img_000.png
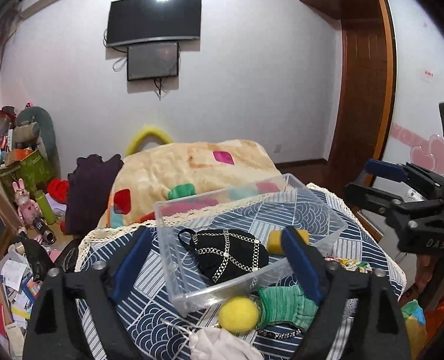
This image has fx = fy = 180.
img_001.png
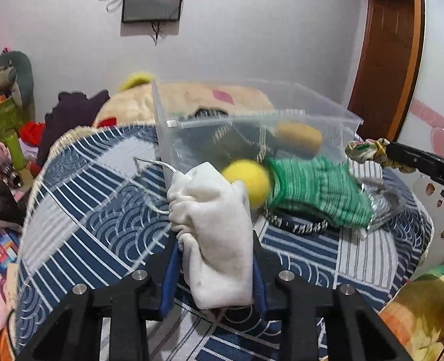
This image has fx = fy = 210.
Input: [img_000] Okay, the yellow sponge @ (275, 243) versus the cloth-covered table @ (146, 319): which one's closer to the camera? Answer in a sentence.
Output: Between the yellow sponge @ (275, 243) and the cloth-covered table @ (146, 319), the one that comes first in depth is the cloth-covered table.
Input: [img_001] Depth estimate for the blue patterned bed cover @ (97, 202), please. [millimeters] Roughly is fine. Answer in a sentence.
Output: The camera depth at the blue patterned bed cover @ (97, 202) is 178 millimeters.
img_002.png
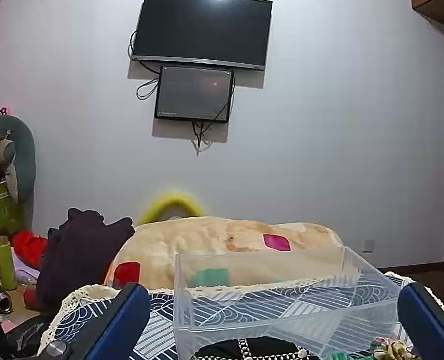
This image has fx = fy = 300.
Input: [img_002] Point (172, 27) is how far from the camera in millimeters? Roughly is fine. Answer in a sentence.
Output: Seen from the camera, point (172, 27) lies at a depth of 1469 millimeters.
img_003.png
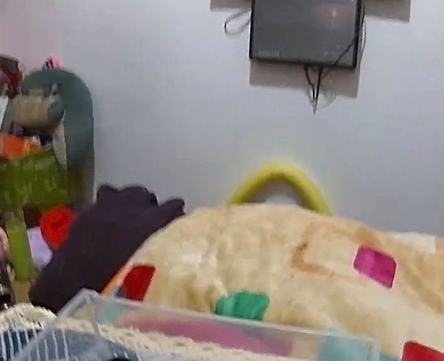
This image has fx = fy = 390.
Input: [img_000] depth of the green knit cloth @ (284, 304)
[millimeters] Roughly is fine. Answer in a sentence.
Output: The green knit cloth @ (284, 304) sits 171 millimeters from the camera.
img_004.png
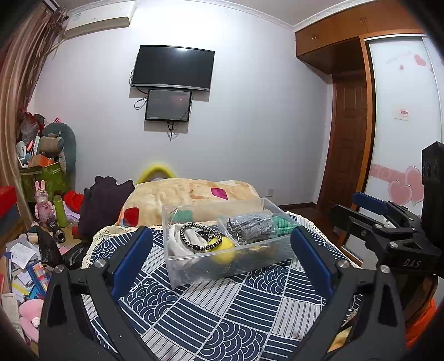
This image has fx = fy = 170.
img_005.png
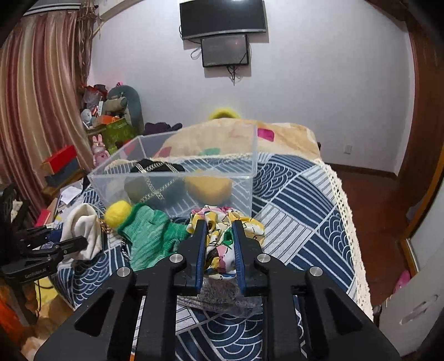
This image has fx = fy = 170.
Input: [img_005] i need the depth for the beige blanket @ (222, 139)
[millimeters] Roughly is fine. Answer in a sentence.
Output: The distance from the camera to the beige blanket @ (222, 139) is 706 millimeters.
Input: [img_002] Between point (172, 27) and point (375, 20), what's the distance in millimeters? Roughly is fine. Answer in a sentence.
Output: distance from point (172, 27) to point (375, 20) is roughly 1316 millimeters
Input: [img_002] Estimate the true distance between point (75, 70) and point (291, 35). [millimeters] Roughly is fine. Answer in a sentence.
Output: The 3D distance between point (75, 70) and point (291, 35) comes to 1274 millimeters.
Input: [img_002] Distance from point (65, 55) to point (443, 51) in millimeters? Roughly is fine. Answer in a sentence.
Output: A string stretched from point (443, 51) to point (65, 55) would measure 2634 millimeters.
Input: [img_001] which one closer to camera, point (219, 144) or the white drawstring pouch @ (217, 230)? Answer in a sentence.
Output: Of point (219, 144) and the white drawstring pouch @ (217, 230), the shallower in depth is the white drawstring pouch @ (217, 230).
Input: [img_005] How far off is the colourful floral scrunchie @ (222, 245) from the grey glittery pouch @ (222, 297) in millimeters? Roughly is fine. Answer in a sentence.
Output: As the crow flies, the grey glittery pouch @ (222, 297) to the colourful floral scrunchie @ (222, 245) is 49 millimeters.
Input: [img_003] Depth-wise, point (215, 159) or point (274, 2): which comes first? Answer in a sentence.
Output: Of the two, point (215, 159) and point (274, 2), the one nearest the camera is point (274, 2).
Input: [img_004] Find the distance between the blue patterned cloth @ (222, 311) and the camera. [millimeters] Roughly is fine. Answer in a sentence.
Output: The distance from the camera to the blue patterned cloth @ (222, 311) is 197 millimeters.
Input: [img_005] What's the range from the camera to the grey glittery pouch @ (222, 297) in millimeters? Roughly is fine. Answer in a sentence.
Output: The grey glittery pouch @ (222, 297) lies at roughly 114 millimeters from the camera.
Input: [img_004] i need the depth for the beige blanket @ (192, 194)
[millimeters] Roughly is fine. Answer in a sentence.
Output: Measured from the camera, the beige blanket @ (192, 194) is 809 millimeters away.
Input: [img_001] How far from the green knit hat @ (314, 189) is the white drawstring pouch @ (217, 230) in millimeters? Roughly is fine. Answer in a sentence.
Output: The vector from the white drawstring pouch @ (217, 230) to the green knit hat @ (314, 189) has a length of 120 millimeters.
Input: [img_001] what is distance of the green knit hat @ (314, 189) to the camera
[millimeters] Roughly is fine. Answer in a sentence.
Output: The distance from the camera to the green knit hat @ (314, 189) comes out to 177 millimeters.
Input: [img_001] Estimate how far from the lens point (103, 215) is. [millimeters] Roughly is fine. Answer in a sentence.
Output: Point (103, 215) lies at roughly 168 millimeters from the camera.
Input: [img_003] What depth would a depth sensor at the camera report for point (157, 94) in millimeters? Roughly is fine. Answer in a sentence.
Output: The picture puts point (157, 94) at a depth of 1671 millimeters.
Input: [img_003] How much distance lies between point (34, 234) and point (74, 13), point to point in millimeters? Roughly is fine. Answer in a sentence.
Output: The distance of point (34, 234) from point (74, 13) is about 1145 millimeters.
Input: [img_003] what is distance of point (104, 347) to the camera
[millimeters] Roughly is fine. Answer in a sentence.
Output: The distance from the camera to point (104, 347) is 335 millimeters.
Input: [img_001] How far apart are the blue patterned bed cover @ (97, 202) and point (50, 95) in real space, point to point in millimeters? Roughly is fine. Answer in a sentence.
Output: The estimated distance from point (50, 95) to the blue patterned bed cover @ (97, 202) is 1618 millimeters.
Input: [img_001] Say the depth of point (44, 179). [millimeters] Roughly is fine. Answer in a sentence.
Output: From where the picture was taken, point (44, 179) is about 201 millimeters away.
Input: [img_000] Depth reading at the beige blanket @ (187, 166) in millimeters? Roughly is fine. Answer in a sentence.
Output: Looking through the camera, the beige blanket @ (187, 166) is about 702 millimeters away.
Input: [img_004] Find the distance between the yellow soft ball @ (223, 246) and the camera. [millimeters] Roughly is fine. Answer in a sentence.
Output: As far as I can tell, the yellow soft ball @ (223, 246) is 257 millimeters from the camera.
